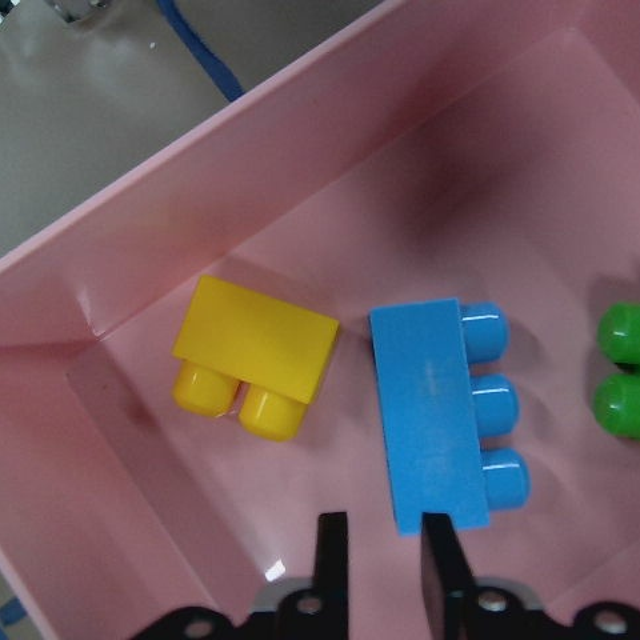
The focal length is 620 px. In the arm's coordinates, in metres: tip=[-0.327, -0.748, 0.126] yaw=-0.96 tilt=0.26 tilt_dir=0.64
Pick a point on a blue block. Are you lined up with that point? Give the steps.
Blue block: at (439, 410)
Where the gripper would land: (375, 485)
Error right in the image ≈ 0.025 m
Error up in the image ≈ 0.035 m
Image right, in the arm's axes = (cos(yaw), sin(yaw)) = (cos(-0.96), sin(-0.96)) = (0.574, -0.819)
Image up, in the arm's axes = (-sin(yaw), cos(yaw)) = (0.819, 0.574)
Move = error right × image right + error up × image up = 0.025 × (0.574, -0.819) + 0.035 × (0.819, 0.574) = (0.043, 0.000) m
New position = tip + move = (-0.327, -0.748) + (0.043, 0.000) = (-0.284, -0.748) m
Distance to move = √(0.043² + 0.000²) = 0.043 m
Lined up (within 0.02 m)? 0.043 ≥ 0.02, so no
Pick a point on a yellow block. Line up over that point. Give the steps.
Yellow block: at (262, 340)
Where the gripper would land: (375, 485)
Error right in the image ≈ -0.048 m
Error up in the image ≈ 0.064 m
Image right, in the arm's axes = (cos(yaw), sin(yaw)) = (cos(-0.96), sin(-0.96)) = (0.574, -0.819)
Image up, in the arm's axes = (-sin(yaw), cos(yaw)) = (0.819, 0.574)
Move = error right × image right + error up × image up = -0.048 × (0.574, -0.819) + 0.064 × (0.819, 0.574) = (0.025, 0.076) m
New position = tip + move = (-0.327, -0.748) + (0.025, 0.076) = (-0.302, -0.672) m
Distance to move = √(0.025² + 0.076²) = 0.080 m
Lined up before the move (within 0.02 m)? 0.080 ≥ 0.02, so no
